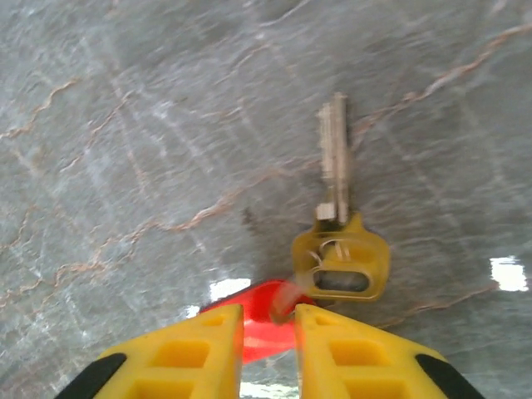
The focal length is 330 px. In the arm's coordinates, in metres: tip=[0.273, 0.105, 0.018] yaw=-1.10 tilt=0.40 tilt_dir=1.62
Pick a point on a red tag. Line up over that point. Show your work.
Red tag: pixel (264, 319)
Where the gripper would land: (273, 314)
Offset right in the picture: about -0.003 m
Offset up in the picture: about -0.003 m
Picture right, in the arm's axes = (cos(yaw), sin(yaw)) = (cos(-1.10), sin(-1.10)) = (0.454, -0.891)
Picture up, in the arm's axes = (-sin(yaw), cos(yaw)) = (0.891, 0.454)
Move = offset right * picture right + offset up * picture up = -0.003 * (0.454, -0.891) + (-0.003) * (0.891, 0.454) = (-0.004, 0.001) m
Target = tip + move = (0.273, 0.105) + (-0.004, 0.001) = (0.269, 0.106) m
Distance to move = sqrt((-0.004)^2 + 0.001^2) = 0.004 m
Lined up already (within 0.02 m)? 0.004 < 0.02, so yes
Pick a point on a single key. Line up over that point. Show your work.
Single key: pixel (341, 260)
Where the gripper would land: (273, 314)
Offset right in the picture: about 0.018 m
Offset up in the picture: about 0.020 m
Picture right, in the arm's axes = (cos(yaw), sin(yaw)) = (cos(-1.10), sin(-1.10)) = (0.454, -0.891)
Picture up, in the arm's axes = (-sin(yaw), cos(yaw)) = (0.891, 0.454)
Move = offset right * picture right + offset up * picture up = 0.018 * (0.454, -0.891) + 0.020 * (0.891, 0.454) = (0.026, -0.007) m
Target = tip + move = (0.273, 0.105) + (0.026, -0.007) = (0.299, 0.098) m
Distance to move = sqrt(0.026^2 + (-0.007)^2) = 0.027 m
Lined up already (within 0.02 m)? 0.027 >= 0.02, so no
